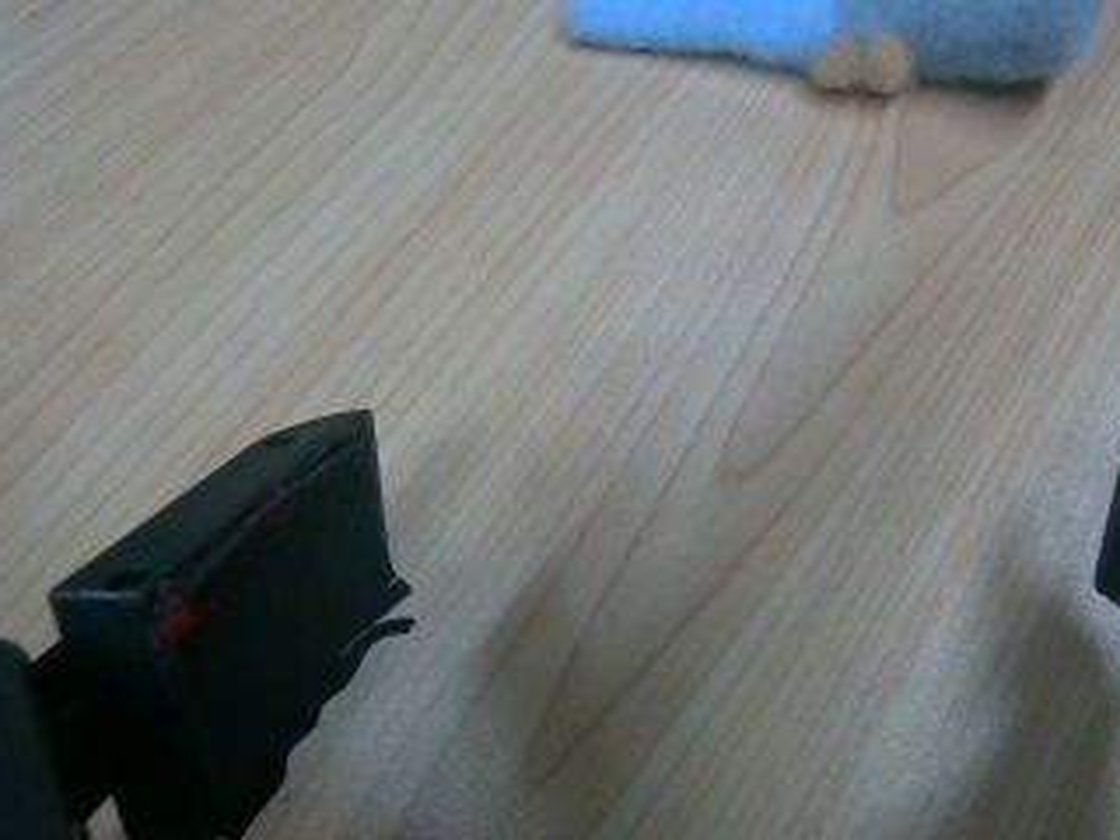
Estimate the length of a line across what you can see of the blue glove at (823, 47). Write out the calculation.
Actual size ≈ 9.1 cm
Edge pixels: (614, 47), (1086, 47)
Size in pixels = 1086 − 614 = 472 px
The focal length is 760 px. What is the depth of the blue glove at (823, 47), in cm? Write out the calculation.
Distance = focal length × actual size ÷ size in pixels = 760 × 9.1 ÷ 472 = 14.7 cm
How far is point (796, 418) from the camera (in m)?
0.117
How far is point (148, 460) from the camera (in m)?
0.129
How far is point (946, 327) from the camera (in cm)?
12.1
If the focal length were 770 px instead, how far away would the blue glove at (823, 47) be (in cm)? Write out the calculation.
Distance = focal length × actual size ÷ size in pixels = 770 × 9.1 ÷ 472 = 14.8 cm
